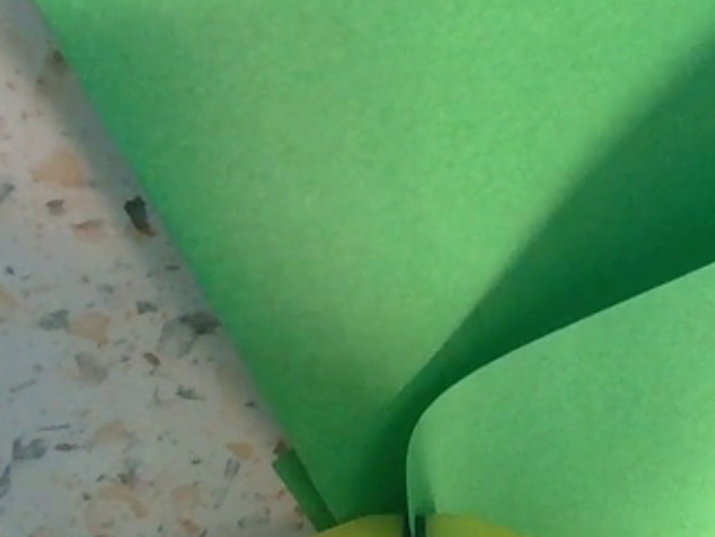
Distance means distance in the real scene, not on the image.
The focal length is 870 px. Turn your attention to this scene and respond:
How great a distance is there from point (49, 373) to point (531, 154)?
0.167 feet

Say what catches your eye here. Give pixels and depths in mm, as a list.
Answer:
- curled green paper (469,43): 83 mm

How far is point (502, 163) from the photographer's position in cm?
8.6

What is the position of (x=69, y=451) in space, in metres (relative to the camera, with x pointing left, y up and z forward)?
(0.027, -0.017, 0.083)

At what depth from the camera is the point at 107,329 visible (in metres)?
0.081

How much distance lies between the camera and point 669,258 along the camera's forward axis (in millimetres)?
93

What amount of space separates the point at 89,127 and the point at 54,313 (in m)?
0.017

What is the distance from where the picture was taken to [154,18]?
76mm

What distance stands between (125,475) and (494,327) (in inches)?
1.54

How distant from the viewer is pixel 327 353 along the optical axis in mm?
86

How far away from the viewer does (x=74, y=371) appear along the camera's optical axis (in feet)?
0.267

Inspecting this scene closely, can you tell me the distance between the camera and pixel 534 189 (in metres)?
0.088

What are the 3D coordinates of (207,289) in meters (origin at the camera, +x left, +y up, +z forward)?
(0.014, -0.002, 0.082)

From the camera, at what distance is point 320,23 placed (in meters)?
0.079
